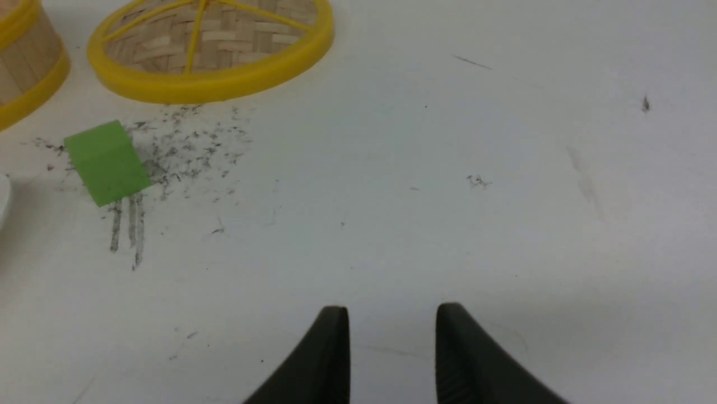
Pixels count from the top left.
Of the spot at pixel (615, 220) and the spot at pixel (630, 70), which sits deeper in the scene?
spot at pixel (630, 70)

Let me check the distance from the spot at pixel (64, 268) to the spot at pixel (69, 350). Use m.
0.058

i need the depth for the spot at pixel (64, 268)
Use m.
0.285

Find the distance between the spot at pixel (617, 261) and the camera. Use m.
0.263

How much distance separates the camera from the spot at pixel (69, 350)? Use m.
0.247

